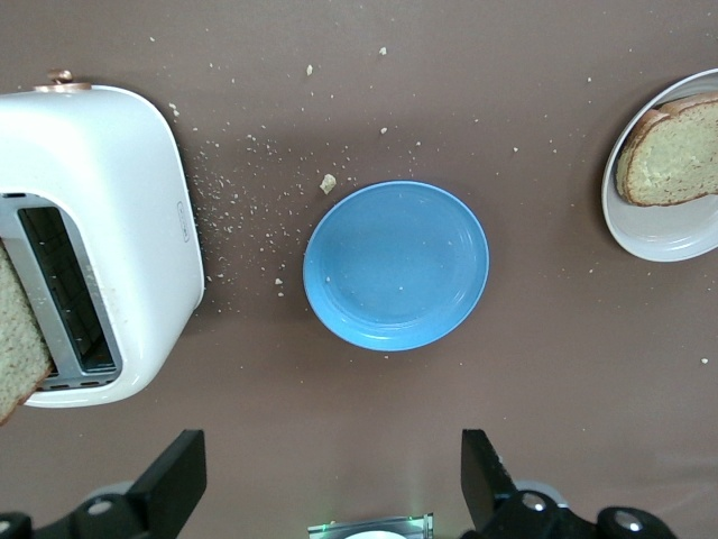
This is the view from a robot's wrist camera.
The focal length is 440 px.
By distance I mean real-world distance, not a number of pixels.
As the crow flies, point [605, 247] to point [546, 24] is 25.0 cm.
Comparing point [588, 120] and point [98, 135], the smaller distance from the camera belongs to point [98, 135].
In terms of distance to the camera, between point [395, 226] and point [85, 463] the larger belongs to point [85, 463].
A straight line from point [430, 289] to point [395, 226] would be 8.7 cm long.
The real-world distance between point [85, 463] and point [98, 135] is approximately 48.7 cm.
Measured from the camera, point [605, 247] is 49.8 cm away.
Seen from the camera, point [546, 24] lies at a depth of 39.3 cm.
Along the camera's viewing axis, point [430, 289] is 49.3 cm out.
